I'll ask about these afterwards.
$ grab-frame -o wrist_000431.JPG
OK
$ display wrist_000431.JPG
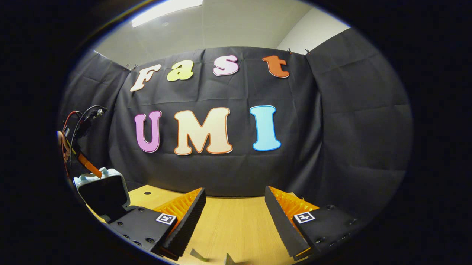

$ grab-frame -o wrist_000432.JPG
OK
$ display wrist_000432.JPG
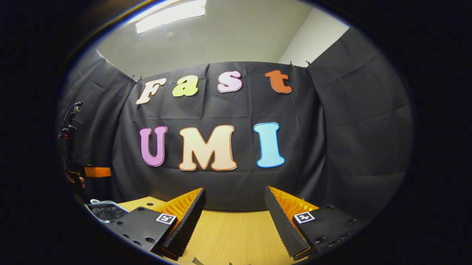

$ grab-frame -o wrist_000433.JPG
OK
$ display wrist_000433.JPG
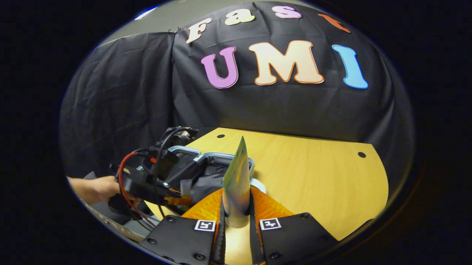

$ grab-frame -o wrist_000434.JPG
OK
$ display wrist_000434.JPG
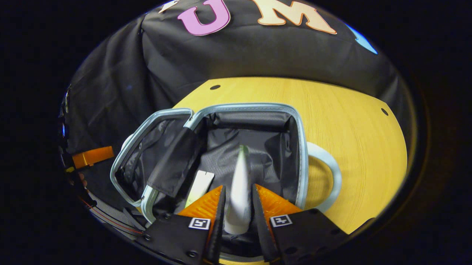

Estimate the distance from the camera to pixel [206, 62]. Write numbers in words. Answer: Fifty-two centimetres.
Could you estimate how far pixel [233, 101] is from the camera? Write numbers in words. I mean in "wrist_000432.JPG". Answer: Seventy-eight centimetres.
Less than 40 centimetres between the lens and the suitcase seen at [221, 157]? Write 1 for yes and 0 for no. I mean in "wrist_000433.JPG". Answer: 0
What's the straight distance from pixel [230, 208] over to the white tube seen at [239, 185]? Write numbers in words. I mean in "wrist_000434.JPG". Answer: Three centimetres.
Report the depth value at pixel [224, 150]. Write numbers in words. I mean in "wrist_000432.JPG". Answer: Sixty-eight centimetres.
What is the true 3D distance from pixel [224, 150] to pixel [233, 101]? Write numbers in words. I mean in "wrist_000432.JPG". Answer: Thirty-eight centimetres.
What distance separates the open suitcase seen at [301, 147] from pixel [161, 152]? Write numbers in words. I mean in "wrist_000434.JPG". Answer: Thirty-six centimetres.
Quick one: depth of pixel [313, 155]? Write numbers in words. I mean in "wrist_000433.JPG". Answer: Forty-six centimetres.
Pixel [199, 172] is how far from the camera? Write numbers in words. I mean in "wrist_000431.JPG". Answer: Sixty-six centimetres.
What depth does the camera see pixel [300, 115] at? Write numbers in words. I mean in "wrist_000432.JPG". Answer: Seventy-three centimetres.
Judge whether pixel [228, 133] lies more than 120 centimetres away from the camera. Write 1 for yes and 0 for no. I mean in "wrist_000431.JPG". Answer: 0
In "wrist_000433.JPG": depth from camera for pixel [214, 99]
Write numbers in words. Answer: Seventy-nine centimetres.
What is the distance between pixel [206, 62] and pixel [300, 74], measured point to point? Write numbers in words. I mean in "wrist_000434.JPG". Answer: Forty-eight centimetres.
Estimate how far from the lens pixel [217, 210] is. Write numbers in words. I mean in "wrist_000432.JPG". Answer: Sixty-one centimetres.
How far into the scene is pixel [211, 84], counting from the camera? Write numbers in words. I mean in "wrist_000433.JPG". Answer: Seventy-four centimetres.
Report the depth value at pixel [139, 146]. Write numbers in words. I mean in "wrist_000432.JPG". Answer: Sixty-eight centimetres.
